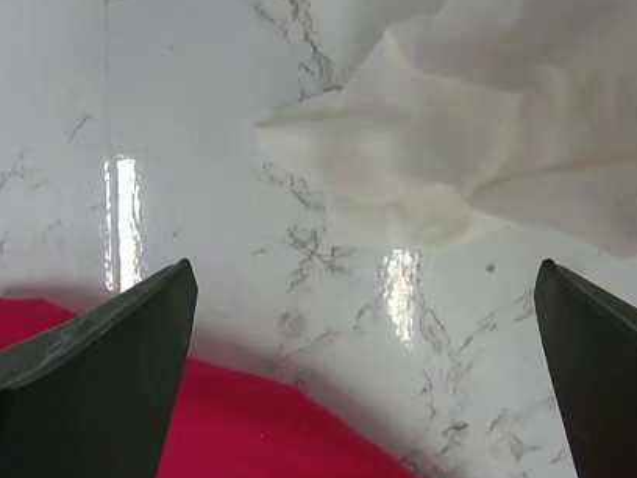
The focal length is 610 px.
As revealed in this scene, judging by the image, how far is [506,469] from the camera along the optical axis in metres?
0.30

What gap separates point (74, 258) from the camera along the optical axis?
0.28 m

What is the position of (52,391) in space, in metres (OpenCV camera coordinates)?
(-0.037, 0.021, 0.089)

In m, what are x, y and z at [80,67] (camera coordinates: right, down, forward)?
(-0.102, -0.074, 0.267)

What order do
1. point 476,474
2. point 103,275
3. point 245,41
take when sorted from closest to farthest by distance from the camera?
point 245,41
point 103,275
point 476,474

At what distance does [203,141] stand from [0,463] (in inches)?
8.16

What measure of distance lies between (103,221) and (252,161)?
7.1cm

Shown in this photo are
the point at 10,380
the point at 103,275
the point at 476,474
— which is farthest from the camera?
the point at 476,474

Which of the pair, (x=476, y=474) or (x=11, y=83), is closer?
(x=11, y=83)

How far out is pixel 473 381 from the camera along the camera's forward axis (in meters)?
0.30

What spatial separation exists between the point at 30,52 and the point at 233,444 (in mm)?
187

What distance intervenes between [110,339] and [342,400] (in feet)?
0.67

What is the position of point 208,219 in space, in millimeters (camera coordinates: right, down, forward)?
(-49, -9, 280)

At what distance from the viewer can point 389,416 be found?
0.30 meters

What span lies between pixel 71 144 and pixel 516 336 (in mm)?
222

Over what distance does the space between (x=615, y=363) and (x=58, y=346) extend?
91 mm

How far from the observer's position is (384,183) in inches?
10.55

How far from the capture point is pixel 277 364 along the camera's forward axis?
294 millimetres

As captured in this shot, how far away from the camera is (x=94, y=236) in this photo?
0.28m

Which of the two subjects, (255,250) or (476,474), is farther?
(476,474)

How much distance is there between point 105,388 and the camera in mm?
106

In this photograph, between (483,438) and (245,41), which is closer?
(245,41)

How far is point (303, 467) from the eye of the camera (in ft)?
0.88
